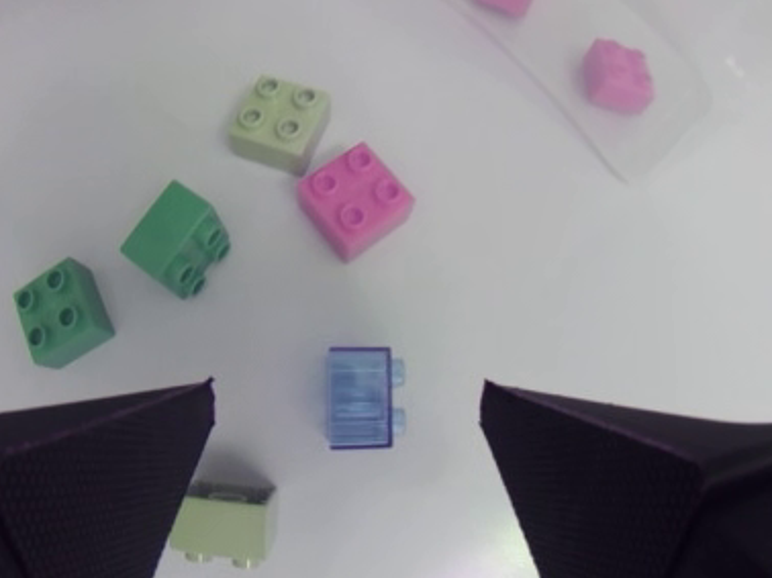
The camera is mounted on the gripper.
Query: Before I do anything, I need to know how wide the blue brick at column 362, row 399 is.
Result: 2.1 centimetres
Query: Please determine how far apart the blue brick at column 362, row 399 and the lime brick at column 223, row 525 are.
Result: 5.9 centimetres
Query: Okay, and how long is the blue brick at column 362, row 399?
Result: 3.1 centimetres
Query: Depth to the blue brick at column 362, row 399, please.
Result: 13.9 centimetres
